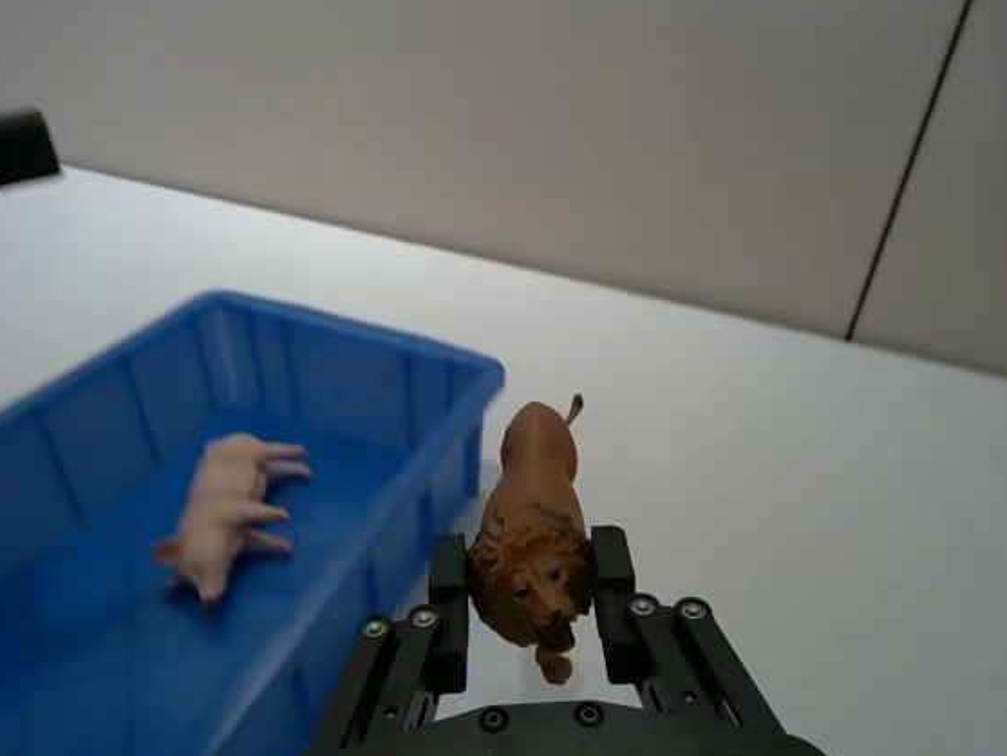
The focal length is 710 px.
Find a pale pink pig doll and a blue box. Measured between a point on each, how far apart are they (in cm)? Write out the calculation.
Pale pink pig doll: at (225, 512), depth ≈ 30.7 cm
Blue box: at (87, 688), depth ≈ 26.4 cm
Gap in the image plane ≈ 6.7 cm
Depth gap = 30.7 − 26.4 = 4.3 cm
Straight-line distance = √(gap in the image plane² + depth gap²) = √(6.7² + 4.3²) = 8.0 cm
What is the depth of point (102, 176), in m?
0.698
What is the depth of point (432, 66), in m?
0.538
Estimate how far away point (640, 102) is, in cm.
49.7
